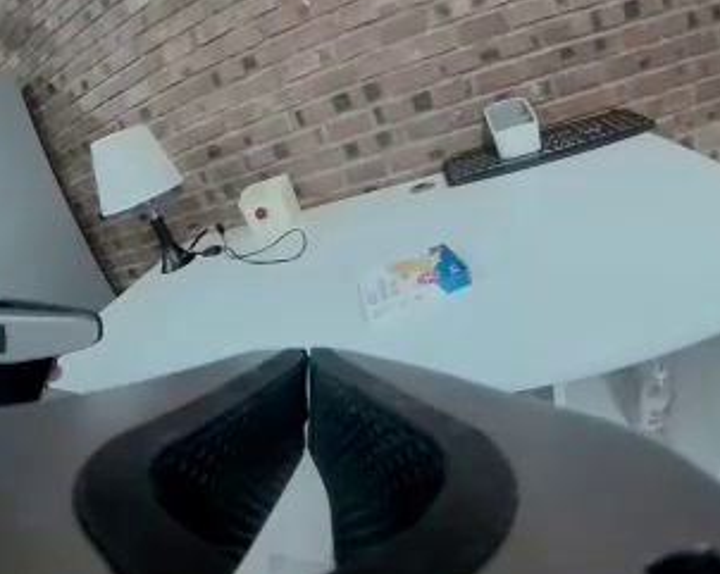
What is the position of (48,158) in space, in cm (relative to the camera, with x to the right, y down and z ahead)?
(-110.6, -38.8, 95.2)

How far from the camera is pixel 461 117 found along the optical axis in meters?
0.75

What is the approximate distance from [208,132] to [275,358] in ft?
3.01

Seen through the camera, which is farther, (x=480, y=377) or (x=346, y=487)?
(x=480, y=377)

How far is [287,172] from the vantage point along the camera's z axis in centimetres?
88.0

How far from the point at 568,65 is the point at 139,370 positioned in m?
1.03

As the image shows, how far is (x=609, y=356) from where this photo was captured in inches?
11.78

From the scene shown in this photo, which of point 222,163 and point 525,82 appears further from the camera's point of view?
point 222,163

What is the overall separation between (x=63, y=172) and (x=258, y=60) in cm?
86.5

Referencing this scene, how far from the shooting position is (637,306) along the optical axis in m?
0.32

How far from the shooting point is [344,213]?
80.2 centimetres

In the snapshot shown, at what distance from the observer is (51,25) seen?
26.52 inches

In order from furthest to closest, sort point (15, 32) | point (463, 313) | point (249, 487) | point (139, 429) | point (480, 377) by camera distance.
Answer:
1. point (15, 32)
2. point (463, 313)
3. point (480, 377)
4. point (249, 487)
5. point (139, 429)

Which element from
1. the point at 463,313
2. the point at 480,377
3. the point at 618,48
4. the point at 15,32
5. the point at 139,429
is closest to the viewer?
the point at 139,429

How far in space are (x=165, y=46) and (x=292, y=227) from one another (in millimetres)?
593

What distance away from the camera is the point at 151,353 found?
54.7 centimetres

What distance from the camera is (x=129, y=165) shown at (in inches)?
26.39

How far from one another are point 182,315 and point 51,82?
969mm

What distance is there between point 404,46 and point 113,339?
864 mm

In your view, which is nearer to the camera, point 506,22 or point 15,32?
point 506,22

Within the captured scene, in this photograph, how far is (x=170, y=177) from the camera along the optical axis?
740 mm

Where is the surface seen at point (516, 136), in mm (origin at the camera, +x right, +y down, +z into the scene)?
(319, -281, 655)

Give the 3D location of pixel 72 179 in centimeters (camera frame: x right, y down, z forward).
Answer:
(-99.5, -31.4, 98.7)
